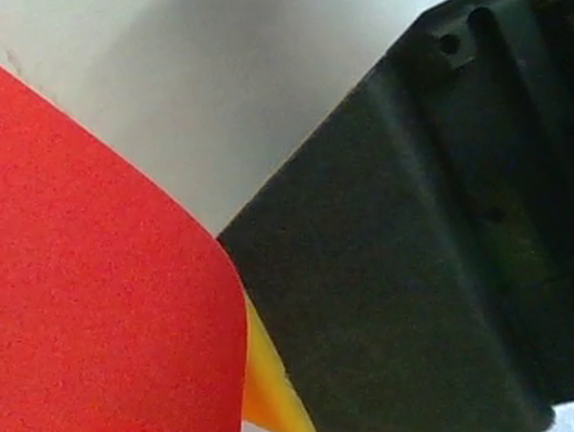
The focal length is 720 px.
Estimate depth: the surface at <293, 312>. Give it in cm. Close to 10.8 centimeters.
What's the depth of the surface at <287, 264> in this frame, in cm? Approximately 10.7 centimeters.
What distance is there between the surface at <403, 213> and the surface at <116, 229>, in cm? It's about 7.0 centimeters.
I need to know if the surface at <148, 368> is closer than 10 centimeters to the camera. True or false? false
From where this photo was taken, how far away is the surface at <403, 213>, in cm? That's 10.1 centimeters.
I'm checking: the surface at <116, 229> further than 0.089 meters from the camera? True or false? true
